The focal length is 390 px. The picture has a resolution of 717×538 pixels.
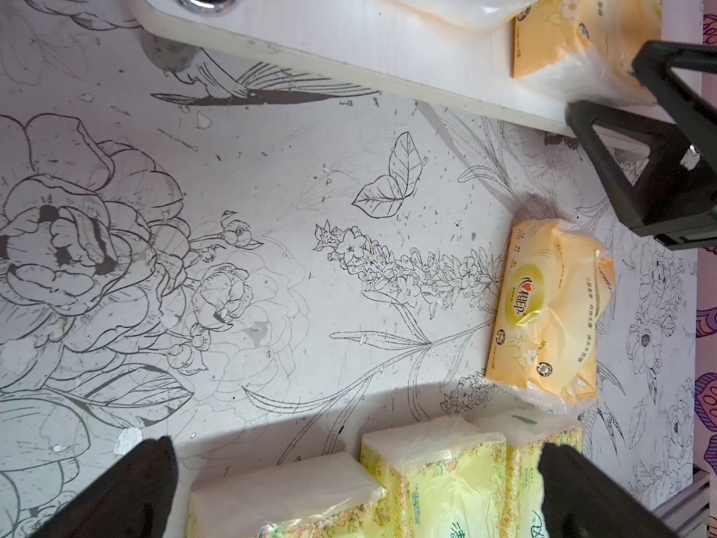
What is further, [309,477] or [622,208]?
[622,208]

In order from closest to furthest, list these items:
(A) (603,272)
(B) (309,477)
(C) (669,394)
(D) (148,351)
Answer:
(D) (148,351), (B) (309,477), (A) (603,272), (C) (669,394)

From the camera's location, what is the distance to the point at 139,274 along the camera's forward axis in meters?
0.18

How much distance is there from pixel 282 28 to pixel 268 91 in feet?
0.23

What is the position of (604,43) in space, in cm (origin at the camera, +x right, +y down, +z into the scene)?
(13.4, -11.5, 20.5)

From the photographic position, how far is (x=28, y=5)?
15.2cm

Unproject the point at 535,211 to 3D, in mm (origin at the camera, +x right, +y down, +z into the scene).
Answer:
(157, -48, 344)

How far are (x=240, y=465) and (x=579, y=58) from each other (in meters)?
0.27

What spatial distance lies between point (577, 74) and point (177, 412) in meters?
0.27

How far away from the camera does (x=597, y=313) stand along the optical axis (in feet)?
1.00

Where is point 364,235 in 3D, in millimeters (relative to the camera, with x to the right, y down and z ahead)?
(4, -21, 245)

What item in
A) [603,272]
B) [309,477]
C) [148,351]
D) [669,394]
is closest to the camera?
[148,351]

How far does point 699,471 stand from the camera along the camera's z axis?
0.59 meters

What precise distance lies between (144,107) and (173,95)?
1.4 centimetres

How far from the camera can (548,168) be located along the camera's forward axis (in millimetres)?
353

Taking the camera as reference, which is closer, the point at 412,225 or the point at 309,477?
the point at 309,477

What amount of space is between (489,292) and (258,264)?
0.626ft

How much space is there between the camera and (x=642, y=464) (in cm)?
47.3

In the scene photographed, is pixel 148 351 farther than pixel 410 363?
No

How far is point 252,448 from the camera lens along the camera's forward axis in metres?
0.21

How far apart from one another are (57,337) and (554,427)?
1.038ft

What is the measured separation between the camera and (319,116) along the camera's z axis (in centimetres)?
22.4

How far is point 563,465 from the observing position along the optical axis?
0.303ft
